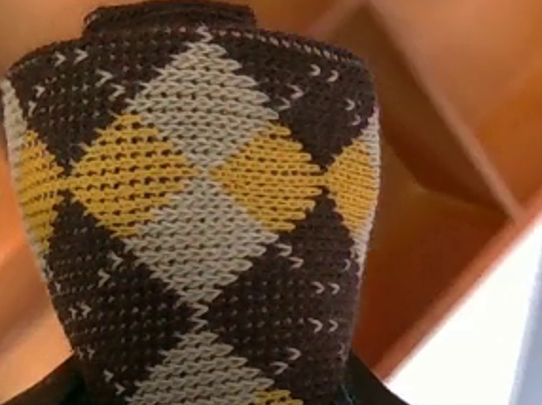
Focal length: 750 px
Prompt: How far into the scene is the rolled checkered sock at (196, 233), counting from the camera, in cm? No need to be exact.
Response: 9

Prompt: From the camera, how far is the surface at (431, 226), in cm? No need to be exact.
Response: 22

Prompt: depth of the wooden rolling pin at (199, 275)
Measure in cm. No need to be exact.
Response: no wooden rolling pin in view

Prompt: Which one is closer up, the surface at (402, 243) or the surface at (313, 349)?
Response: surface at (313, 349)

